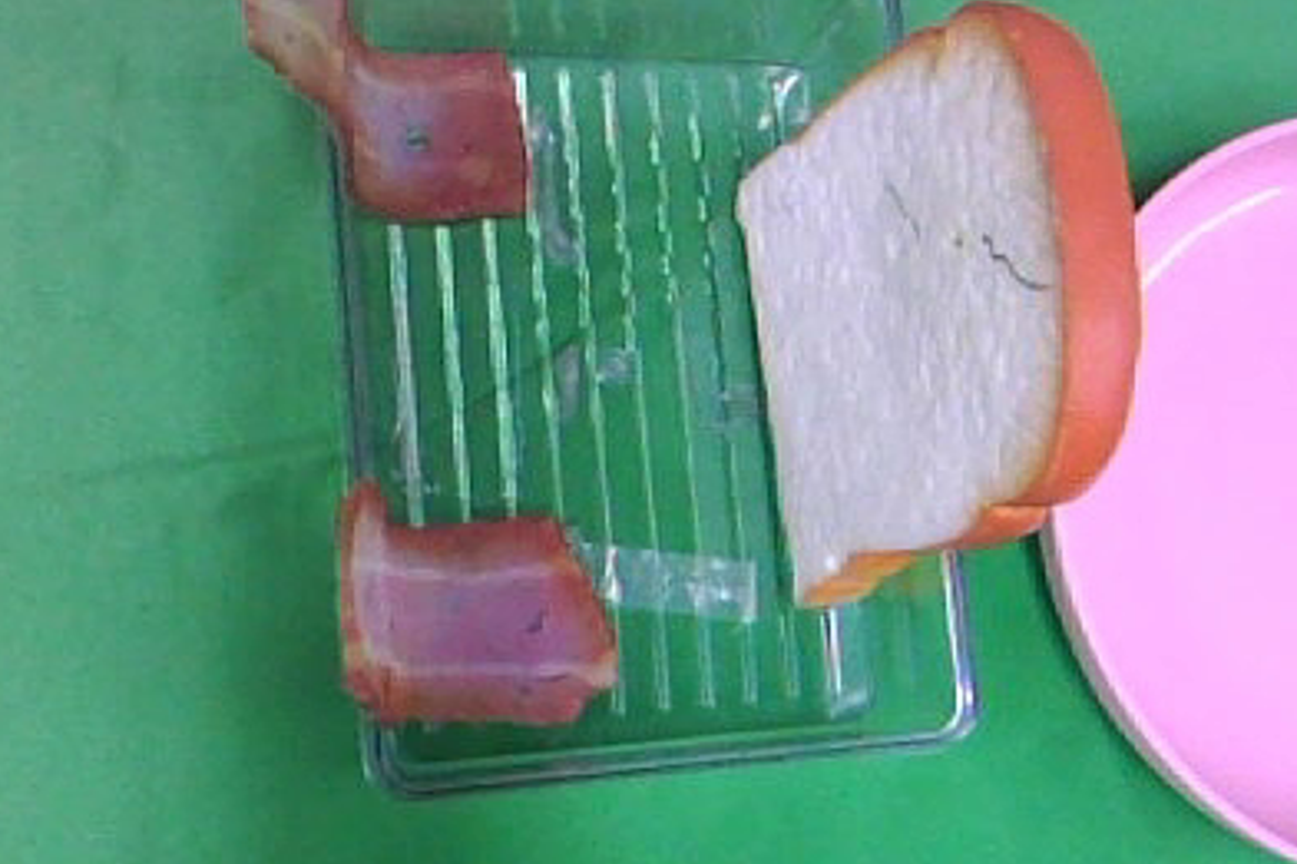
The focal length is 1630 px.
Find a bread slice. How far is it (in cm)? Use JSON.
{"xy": [941, 240], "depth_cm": 32.1}
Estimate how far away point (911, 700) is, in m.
0.413
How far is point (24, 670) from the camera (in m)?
0.350
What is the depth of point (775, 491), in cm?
40.8
